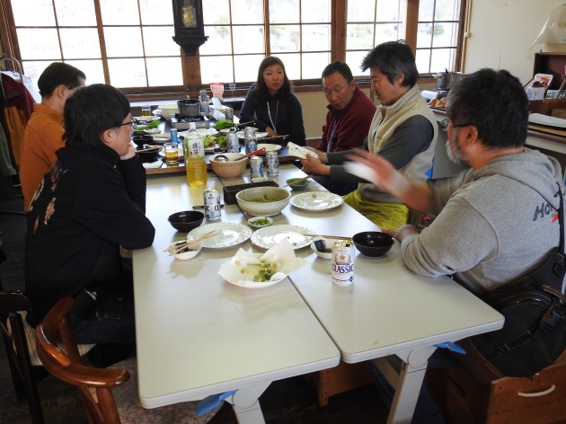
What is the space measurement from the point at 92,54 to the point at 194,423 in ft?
15.7

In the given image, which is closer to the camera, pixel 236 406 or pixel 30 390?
pixel 236 406

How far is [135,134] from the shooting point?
3244 millimetres

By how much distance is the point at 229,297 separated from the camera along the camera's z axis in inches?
49.2

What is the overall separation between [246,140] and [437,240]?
173 centimetres

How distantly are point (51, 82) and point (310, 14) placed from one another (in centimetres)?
384

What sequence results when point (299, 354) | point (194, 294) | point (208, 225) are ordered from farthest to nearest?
1. point (208, 225)
2. point (194, 294)
3. point (299, 354)

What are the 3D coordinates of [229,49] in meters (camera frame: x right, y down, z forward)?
(-0.64, -1.94, 5.31)

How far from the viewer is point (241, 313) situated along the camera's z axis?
3.86ft

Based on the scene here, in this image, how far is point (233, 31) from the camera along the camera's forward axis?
525 cm

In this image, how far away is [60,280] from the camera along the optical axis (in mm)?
1471

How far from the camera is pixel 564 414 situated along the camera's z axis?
60.8 inches

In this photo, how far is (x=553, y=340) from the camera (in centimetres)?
123

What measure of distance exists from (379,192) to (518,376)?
1.15 meters

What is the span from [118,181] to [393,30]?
5150 millimetres

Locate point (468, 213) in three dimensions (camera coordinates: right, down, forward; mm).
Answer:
(496, 4, 1189)

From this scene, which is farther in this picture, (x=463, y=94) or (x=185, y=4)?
(x=185, y=4)

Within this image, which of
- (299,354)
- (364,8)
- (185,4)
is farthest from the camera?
(364,8)

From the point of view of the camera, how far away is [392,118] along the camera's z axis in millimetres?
2197

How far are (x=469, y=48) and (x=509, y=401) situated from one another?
17.7 ft

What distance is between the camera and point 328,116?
10.3ft

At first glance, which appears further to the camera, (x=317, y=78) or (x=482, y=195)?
(x=317, y=78)

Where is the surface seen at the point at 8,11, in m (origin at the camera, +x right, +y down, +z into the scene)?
(-2.80, -2.05, 4.54)
